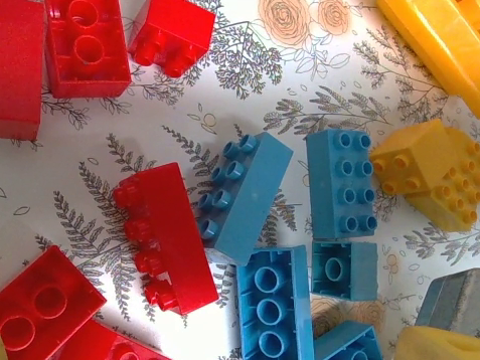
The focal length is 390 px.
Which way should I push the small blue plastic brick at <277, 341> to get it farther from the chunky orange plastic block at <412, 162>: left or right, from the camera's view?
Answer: left
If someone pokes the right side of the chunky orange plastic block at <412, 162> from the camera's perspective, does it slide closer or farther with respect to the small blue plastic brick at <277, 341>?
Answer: closer
